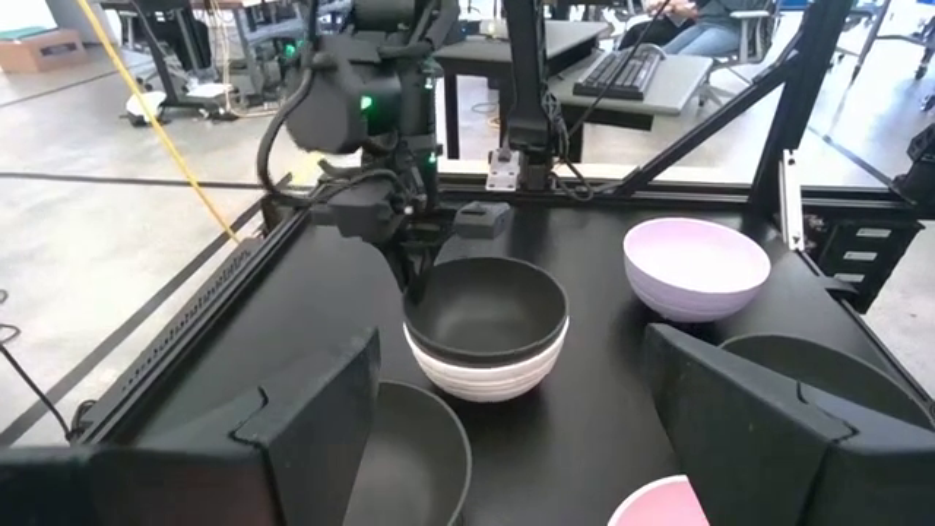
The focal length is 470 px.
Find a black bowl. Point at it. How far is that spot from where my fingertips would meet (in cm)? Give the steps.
Where the fingertips would meet: at (514, 350), depth: about 11.0 cm
Black bowl: at (485, 306), depth: about 49.8 cm
Ahead = object depth - fingertip depth = 49.8 - 11.0 = 38.8 cm
Right of the fingertips: about 0.5 cm
Down from the fingertips: about 2.2 cm
Distance = sqrt(ahead^2 + right^2 + down^2) = sqrt(38.8^2 + 0.5^2 + 2.2^2) = 38.9 cm
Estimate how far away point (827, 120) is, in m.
3.413
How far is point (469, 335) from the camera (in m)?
0.476
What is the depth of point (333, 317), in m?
0.553
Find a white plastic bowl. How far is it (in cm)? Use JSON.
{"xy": [478, 385], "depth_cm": 39.3}
